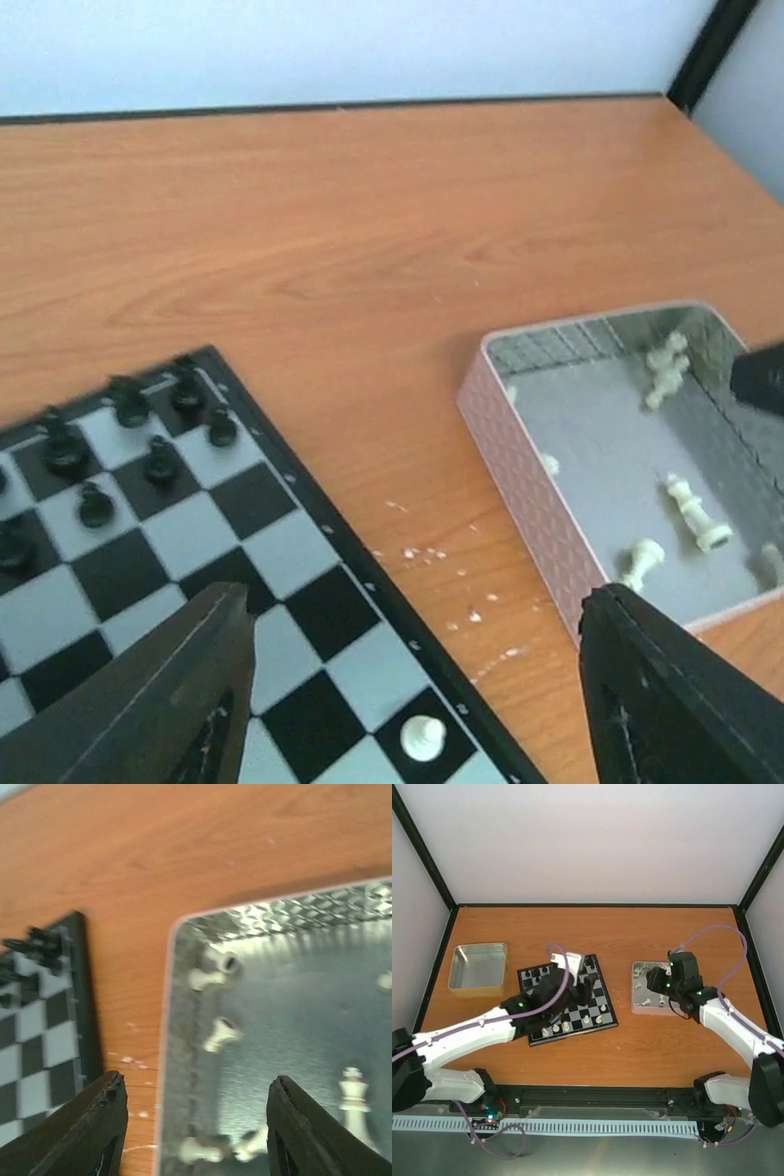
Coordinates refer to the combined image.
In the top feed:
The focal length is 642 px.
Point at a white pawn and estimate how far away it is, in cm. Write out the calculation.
Location: (419, 740)
Opposite edges: (400, 738), (445, 738)
Apparent size = 445 − 400 = 45 px
Actual size ≈ 1.7 cm
Distance = focal length × actual size / apparent size = 642 × 1.7 / 45 = 24.3 cm
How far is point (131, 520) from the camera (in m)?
0.28
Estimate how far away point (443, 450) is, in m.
0.35
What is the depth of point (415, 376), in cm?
38.3
